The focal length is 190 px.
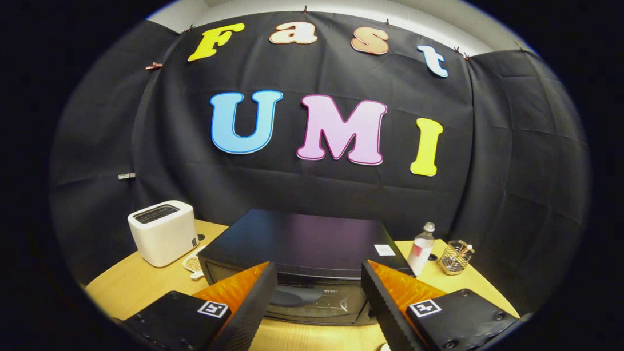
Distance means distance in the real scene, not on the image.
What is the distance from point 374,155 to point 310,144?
279mm

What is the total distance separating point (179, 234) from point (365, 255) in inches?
19.27

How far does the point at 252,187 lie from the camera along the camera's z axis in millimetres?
767

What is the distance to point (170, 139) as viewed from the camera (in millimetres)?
668

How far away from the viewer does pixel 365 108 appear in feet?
2.49

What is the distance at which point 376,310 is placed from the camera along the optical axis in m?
0.08

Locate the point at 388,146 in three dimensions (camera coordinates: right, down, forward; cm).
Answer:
(33.6, -15.2, 77.9)

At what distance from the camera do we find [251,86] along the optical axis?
2.355 feet

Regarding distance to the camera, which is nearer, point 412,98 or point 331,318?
point 331,318

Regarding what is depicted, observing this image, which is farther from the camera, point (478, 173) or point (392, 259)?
point (478, 173)

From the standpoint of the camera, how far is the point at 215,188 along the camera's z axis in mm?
739

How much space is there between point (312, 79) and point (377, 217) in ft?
2.56

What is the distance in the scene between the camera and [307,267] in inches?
8.93

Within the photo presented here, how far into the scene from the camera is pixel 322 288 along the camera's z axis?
20.8cm

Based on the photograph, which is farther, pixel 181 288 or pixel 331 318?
pixel 181 288

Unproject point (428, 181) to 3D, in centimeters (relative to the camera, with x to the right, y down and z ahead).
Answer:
(57.9, 2.5, 80.4)

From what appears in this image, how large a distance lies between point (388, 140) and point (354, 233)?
0.59 metres

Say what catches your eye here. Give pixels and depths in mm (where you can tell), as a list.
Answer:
- desk (119, 283)
- toaster oven (305, 248): 279 mm
